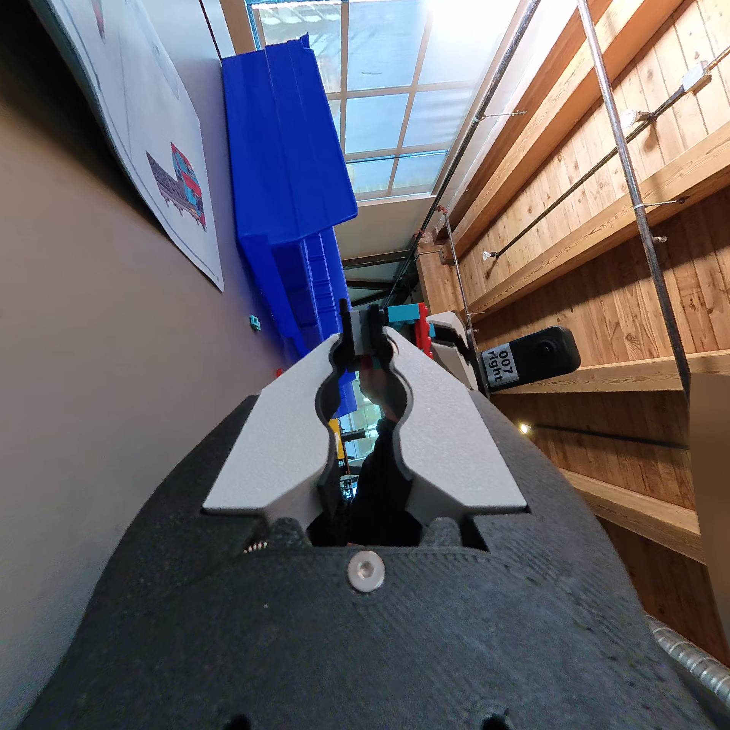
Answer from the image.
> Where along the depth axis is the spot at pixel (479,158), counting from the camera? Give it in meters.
The depth is 3.761 m.
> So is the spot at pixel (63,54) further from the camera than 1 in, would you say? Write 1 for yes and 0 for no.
1
